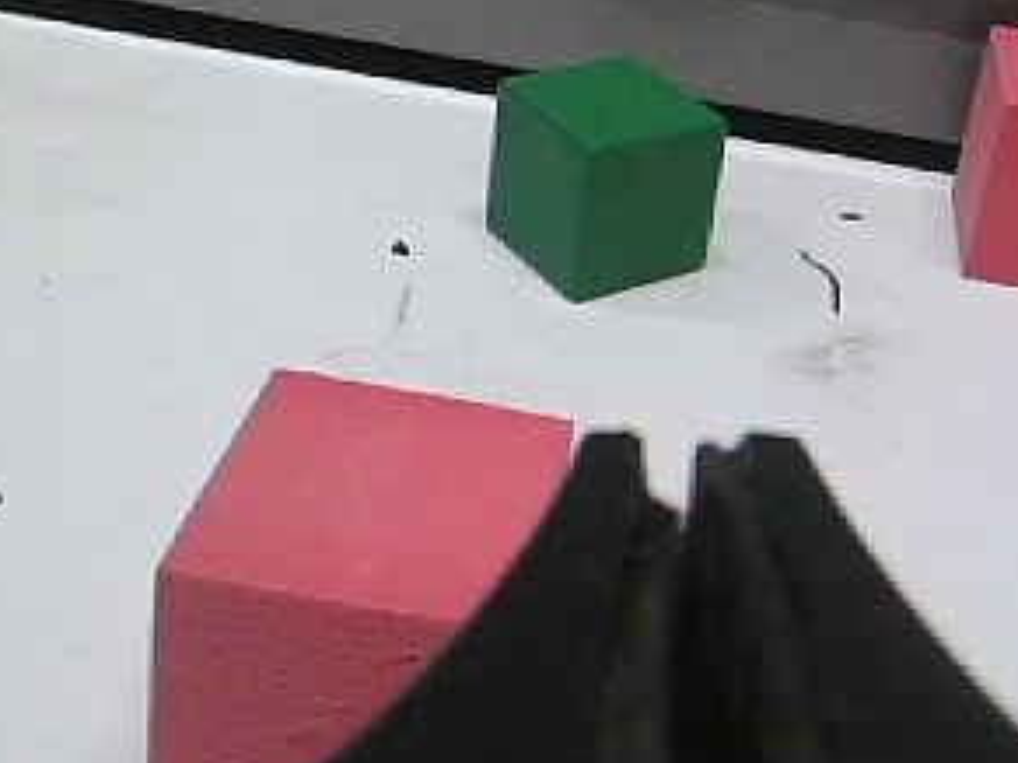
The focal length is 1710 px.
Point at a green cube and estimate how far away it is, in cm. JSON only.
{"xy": [610, 155], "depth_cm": 46.3}
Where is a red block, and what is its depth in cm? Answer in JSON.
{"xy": [362, 516], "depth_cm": 29.2}
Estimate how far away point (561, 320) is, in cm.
47.1
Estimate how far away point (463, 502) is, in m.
0.299
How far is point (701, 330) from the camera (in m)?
0.476
